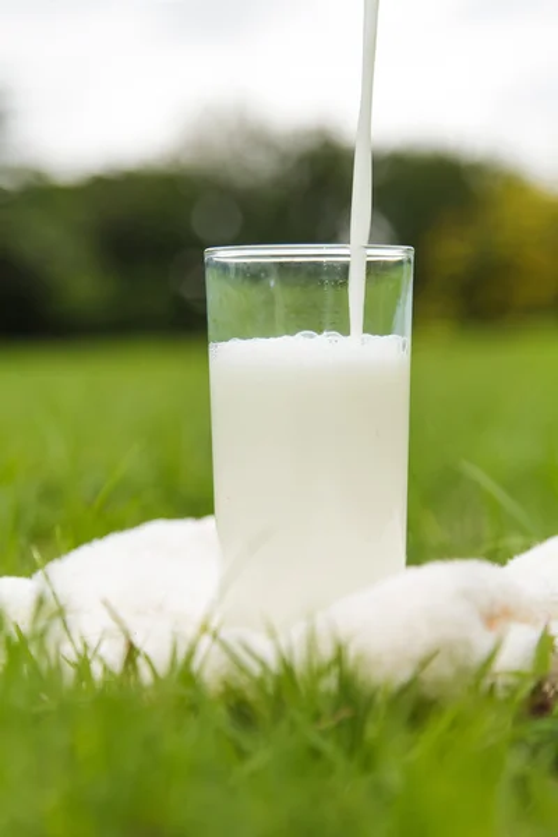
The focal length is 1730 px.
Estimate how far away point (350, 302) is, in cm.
55.8
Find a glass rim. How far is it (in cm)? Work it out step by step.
Location: (304, 253)
Edges: (204, 253), (413, 250)
Size in pixels = √((413 - 204)² + (253 - 250)²) = 209 px
Real size ≈ 6.8 cm
Distance = focal length · real size / size in pixels = 1730 · 6.8 / 209 = 56.3 cm
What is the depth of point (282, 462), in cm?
56.2
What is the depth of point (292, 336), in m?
0.564
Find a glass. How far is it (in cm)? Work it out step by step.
Location: (306, 424)
Edges: (300, 617), (311, 246)
Size in pixels = √((311 - 300)² + (617 - 246)²) = 371 px
Real size ≈ 12.1 cm
Distance = focal length · real size / size in pixels = 1730 · 12.1 / 371 = 56.4 cm
